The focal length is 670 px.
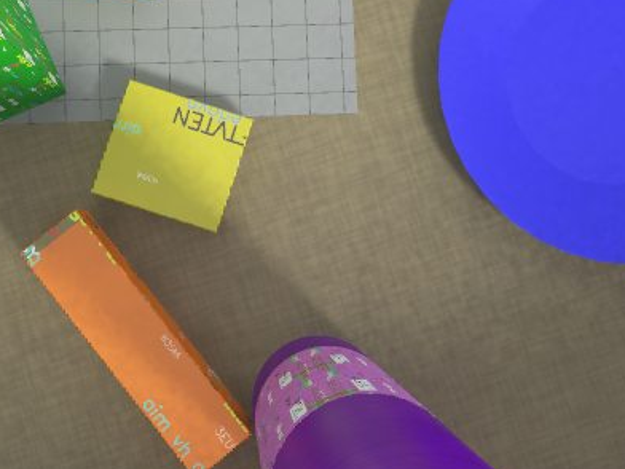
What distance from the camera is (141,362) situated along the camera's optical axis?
40.1 centimetres

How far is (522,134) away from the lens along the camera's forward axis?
18.38 inches

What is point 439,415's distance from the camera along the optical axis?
0.465 metres

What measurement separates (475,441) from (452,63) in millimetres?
250

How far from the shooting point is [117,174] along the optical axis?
1.338 ft

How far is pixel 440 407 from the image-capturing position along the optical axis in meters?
0.465

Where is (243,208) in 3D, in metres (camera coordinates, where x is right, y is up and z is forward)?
(-0.047, 0.018, 0.446)

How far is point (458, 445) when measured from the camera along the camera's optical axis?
24.4 centimetres

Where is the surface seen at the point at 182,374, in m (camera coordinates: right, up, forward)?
(-0.079, -0.084, 0.405)

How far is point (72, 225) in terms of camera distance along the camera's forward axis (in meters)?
0.395

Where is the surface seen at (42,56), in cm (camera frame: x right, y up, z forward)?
(-16.6, 10.9, 39.0)

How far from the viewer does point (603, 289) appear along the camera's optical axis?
48.0cm

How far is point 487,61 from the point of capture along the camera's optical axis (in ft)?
1.503
